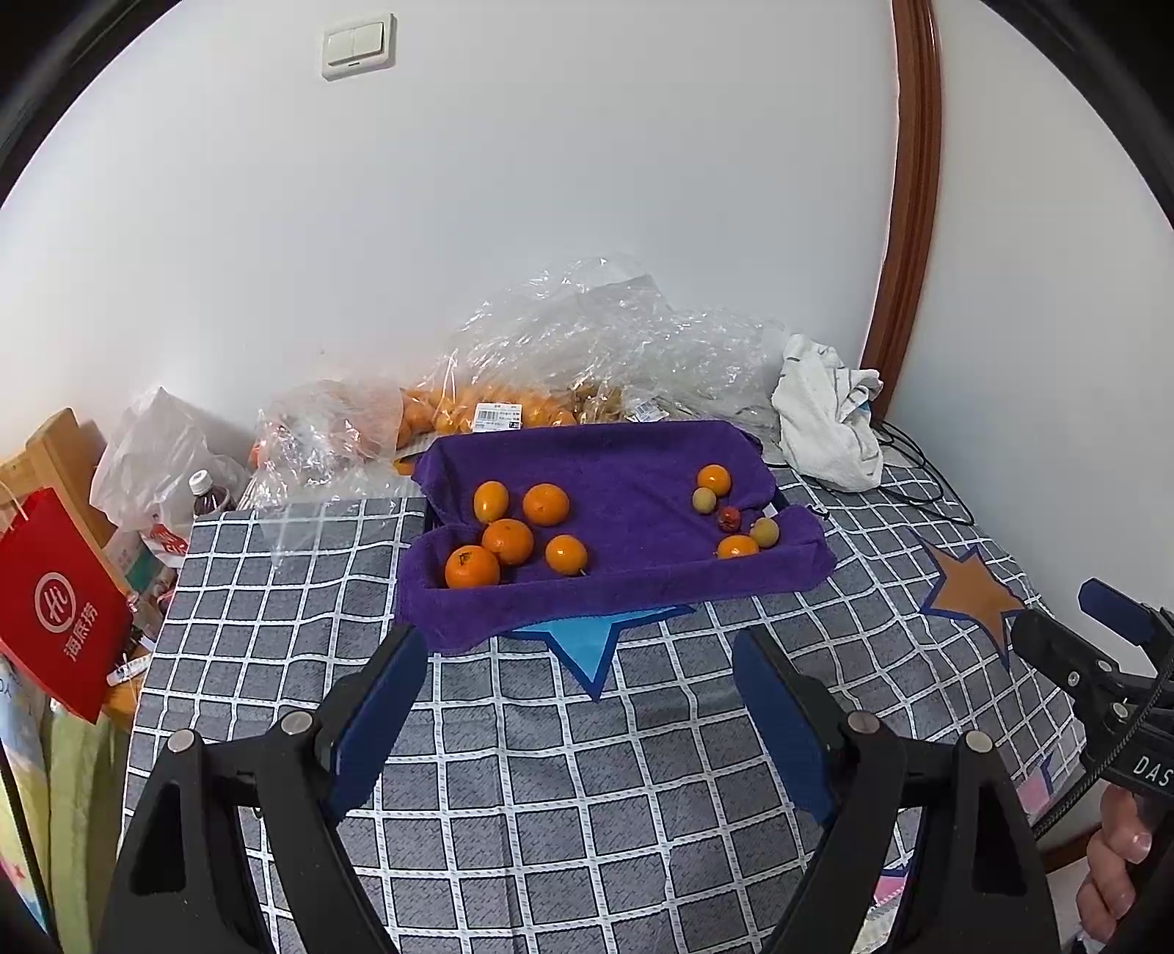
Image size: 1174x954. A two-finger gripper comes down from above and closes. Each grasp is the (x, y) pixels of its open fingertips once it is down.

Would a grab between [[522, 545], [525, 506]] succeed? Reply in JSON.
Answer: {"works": false, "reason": "slips"}

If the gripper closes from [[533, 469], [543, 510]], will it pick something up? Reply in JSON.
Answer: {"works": false, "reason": "finger_hits_object"}

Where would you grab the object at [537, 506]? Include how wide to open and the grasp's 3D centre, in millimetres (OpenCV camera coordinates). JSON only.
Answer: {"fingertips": [[511, 514], [581, 512]], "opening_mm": 64, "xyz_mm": [-31, 4, 407]}

